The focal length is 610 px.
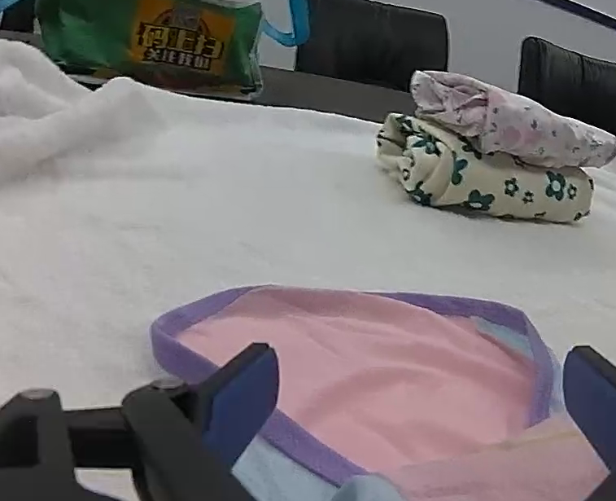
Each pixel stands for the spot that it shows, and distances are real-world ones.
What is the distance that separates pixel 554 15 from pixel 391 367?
316.0cm

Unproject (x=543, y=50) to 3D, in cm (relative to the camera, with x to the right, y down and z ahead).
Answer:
(72.3, -62.7, 172.2)

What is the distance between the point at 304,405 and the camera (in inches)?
8.92

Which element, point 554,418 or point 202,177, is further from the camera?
point 202,177

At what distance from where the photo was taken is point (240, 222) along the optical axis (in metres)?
0.379

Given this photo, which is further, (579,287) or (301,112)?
(301,112)

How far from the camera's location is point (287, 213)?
1.339 feet

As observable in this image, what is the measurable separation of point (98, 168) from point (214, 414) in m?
0.335

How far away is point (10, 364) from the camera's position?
207mm

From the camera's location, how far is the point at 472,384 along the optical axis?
258mm

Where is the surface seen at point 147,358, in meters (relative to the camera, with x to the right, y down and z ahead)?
(-0.064, 0.043, 0.233)

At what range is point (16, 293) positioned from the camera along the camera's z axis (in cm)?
25.0

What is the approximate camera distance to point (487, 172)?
0.466 meters

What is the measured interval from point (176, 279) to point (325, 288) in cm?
7.8

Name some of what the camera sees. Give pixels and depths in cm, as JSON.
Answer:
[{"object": "small garment", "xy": [367, 381], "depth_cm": 24.9}, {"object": "white towel", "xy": [98, 208], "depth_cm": 35.0}]

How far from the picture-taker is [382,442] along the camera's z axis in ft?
0.701

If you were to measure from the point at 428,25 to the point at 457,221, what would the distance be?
4.914 feet

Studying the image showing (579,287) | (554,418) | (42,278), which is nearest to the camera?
(554,418)
